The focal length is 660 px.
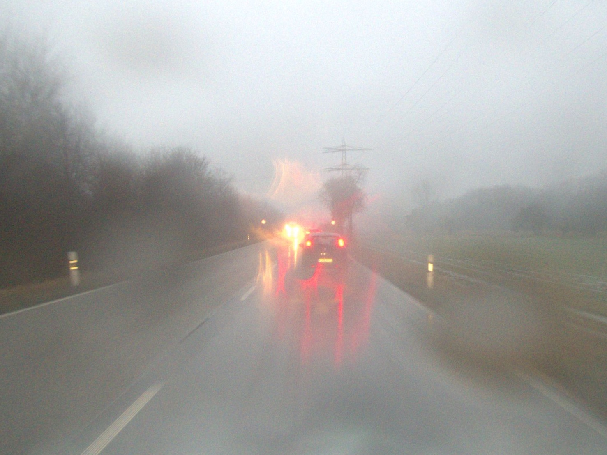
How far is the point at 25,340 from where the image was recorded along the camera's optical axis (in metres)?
9.33

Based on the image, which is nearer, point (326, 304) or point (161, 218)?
point (326, 304)

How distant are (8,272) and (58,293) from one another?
297 inches

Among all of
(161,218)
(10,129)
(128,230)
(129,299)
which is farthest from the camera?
(161,218)

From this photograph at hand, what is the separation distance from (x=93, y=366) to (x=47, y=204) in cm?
1797

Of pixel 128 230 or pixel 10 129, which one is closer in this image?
pixel 10 129

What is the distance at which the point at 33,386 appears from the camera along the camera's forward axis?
666 centimetres

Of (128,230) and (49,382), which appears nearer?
(49,382)

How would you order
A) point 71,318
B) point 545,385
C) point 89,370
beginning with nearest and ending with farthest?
point 545,385 < point 89,370 < point 71,318

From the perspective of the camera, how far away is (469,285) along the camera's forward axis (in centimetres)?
1595

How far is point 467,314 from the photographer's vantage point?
12202 millimetres

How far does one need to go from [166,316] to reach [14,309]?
3.01 metres

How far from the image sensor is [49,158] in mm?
23628

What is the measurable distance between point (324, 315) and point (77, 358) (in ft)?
49.2

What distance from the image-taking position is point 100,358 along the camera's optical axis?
8039 mm

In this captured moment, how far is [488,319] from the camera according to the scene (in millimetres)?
11685

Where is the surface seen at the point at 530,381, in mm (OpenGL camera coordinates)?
(2441, -1574, -7032)

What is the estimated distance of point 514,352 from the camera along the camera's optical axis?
8.46 m

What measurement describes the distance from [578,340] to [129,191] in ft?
101

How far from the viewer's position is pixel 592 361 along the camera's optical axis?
7.62m

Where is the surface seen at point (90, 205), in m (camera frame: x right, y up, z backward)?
(-9.15, 0.88, -28.94)

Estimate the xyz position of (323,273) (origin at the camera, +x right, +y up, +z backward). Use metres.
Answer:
(0.69, -1.49, -22.57)

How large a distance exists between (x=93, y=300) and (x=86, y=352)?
6714mm
